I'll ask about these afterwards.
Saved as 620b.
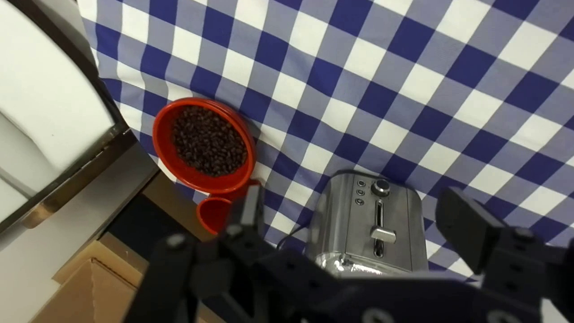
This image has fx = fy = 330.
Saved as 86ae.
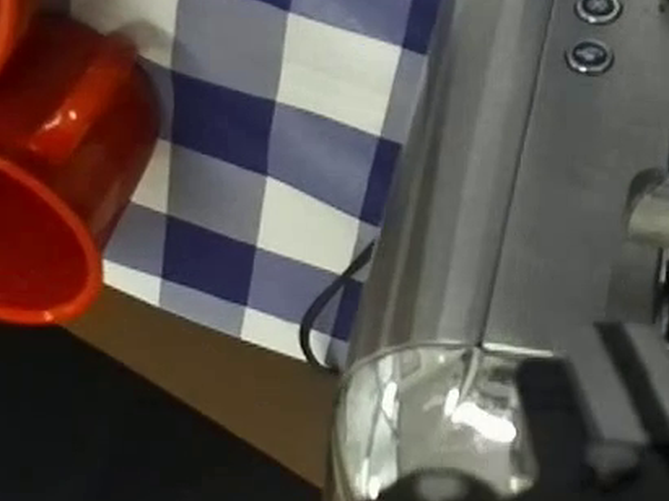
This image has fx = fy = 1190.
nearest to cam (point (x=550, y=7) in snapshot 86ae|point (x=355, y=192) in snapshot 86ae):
point (x=550, y=7) in snapshot 86ae
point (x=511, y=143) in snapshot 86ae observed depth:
11.7 inches
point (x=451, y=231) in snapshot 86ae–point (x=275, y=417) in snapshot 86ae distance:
28.0 inches
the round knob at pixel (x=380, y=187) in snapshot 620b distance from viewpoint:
18.8 inches
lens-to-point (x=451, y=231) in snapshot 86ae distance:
11.2 inches
